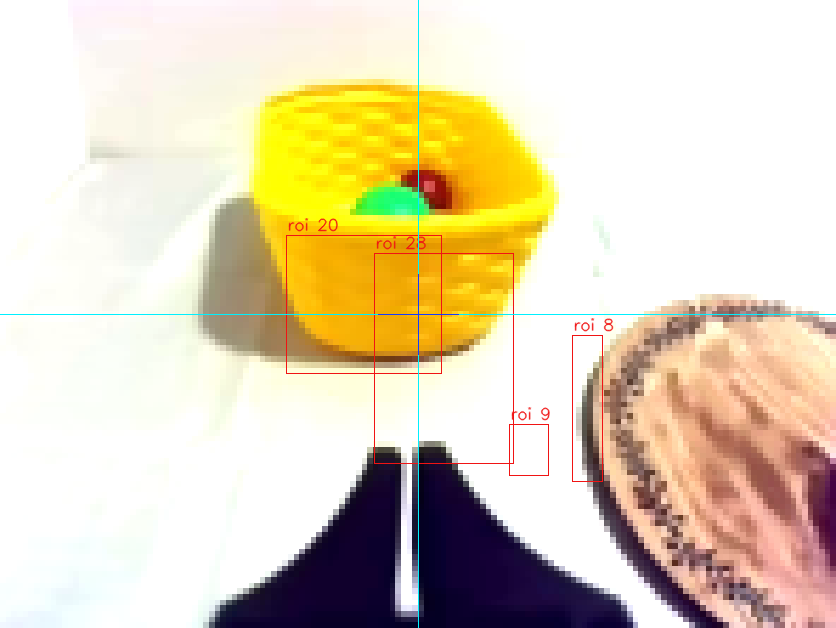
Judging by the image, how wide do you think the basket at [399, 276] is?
17 cm

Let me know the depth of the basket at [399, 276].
38 cm

